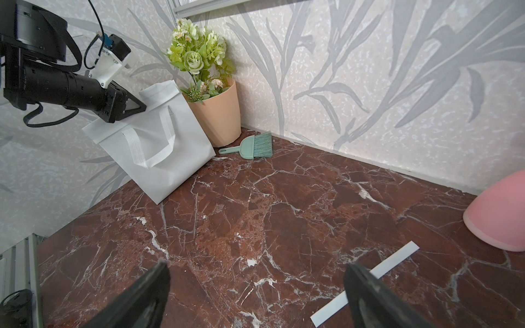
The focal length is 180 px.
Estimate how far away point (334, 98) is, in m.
0.503
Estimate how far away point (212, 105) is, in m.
0.572
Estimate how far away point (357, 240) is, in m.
0.363
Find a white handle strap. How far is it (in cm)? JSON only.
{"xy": [130, 133], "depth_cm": 44.9}
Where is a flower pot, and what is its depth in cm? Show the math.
Position in the image: (217, 114)
Opposite edges: (213, 96), (237, 138)
Apparent size = √((237 − 213)² + (138 − 96)²) = 48 px
Physical size ≈ 17.3 cm
Distance from the camera = focal length × physical size ÷ apparent size = 180 × 17.3 ÷ 48 = 64.9 cm
